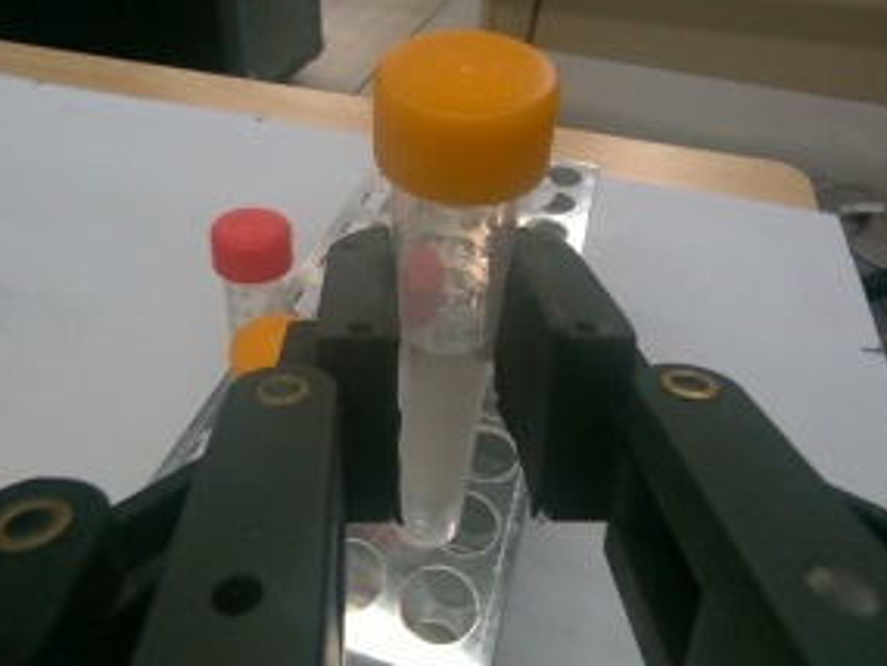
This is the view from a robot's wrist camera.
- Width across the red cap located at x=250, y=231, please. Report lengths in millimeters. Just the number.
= 20
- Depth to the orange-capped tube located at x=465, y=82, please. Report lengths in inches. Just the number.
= 2.6
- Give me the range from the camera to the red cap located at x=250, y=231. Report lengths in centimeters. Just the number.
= 17.3
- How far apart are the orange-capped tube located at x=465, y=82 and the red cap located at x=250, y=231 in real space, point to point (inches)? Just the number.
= 4.6
